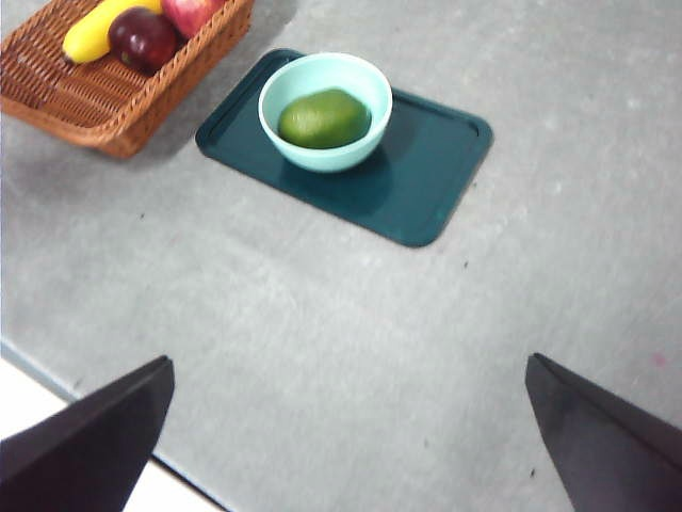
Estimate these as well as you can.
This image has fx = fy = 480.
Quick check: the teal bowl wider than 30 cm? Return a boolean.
false
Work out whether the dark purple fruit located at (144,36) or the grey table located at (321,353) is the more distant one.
the dark purple fruit
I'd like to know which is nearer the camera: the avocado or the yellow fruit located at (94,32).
the avocado
